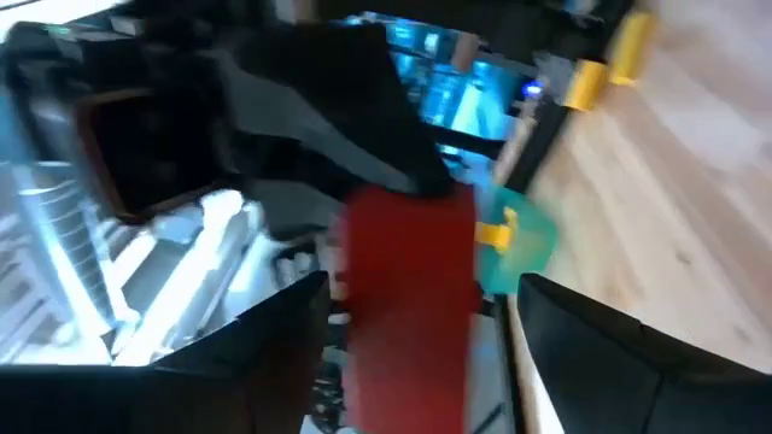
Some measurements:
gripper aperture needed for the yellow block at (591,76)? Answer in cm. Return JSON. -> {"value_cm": 3.9}
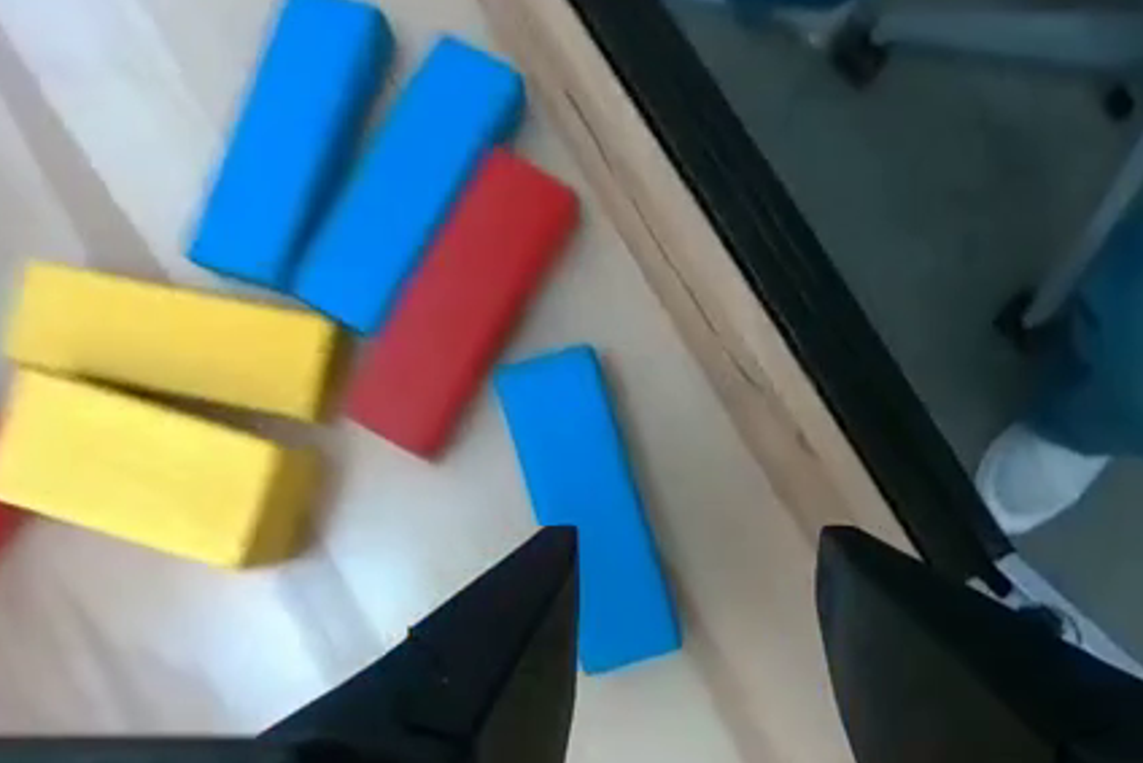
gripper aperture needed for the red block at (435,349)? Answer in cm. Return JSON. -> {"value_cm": 2.6}
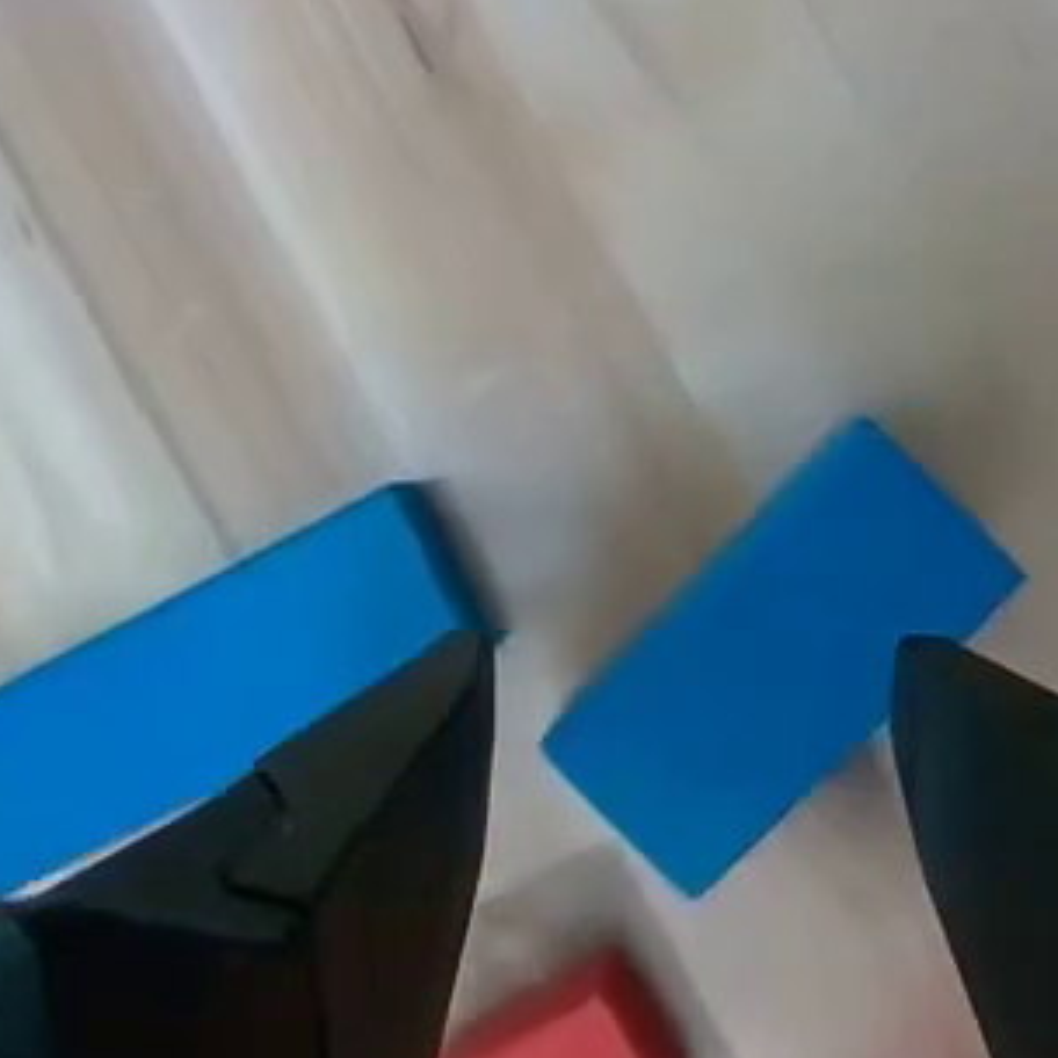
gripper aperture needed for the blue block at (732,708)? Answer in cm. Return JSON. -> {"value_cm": 2.9}
